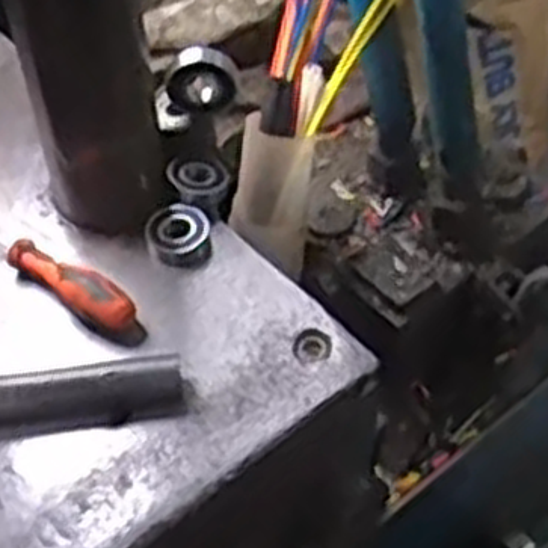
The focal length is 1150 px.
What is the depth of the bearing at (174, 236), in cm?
62.7
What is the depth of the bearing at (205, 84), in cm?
62.9
